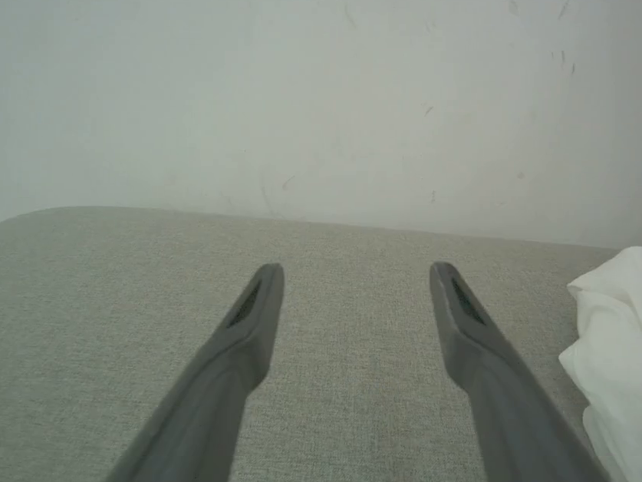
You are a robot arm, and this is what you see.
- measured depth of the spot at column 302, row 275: 13.5 inches
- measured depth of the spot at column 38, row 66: 21.1 inches
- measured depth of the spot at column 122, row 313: 11.8 inches
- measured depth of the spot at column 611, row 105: 18.0 inches
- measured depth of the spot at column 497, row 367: 2.7 inches
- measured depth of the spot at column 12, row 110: 22.7 inches
